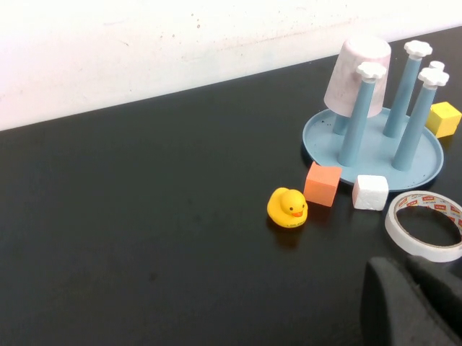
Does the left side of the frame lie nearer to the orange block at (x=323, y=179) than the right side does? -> No
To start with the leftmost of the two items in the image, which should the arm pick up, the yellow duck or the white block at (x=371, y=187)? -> The yellow duck
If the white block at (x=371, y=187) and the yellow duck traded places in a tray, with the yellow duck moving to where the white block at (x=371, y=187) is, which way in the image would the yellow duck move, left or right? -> Right
